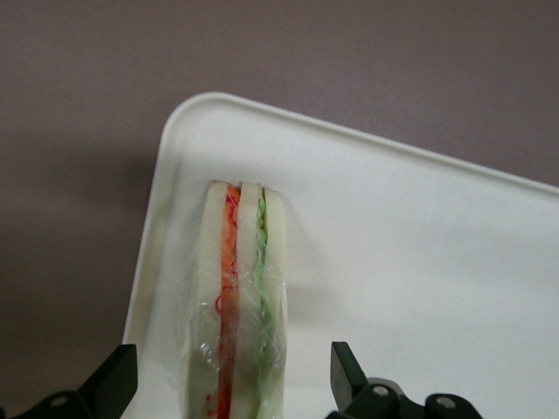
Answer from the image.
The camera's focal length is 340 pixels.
the point at [171, 94] range from camera - 9 inches
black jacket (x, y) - not in the image
sandwich (x, y) - [238, 298]
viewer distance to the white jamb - white jamb not visible
